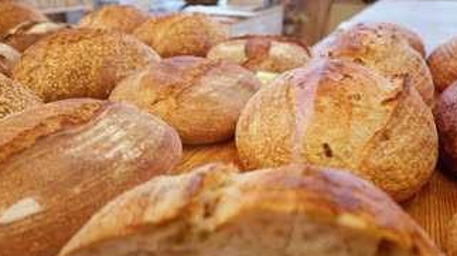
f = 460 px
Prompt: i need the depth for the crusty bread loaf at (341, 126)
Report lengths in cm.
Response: 47.3 cm

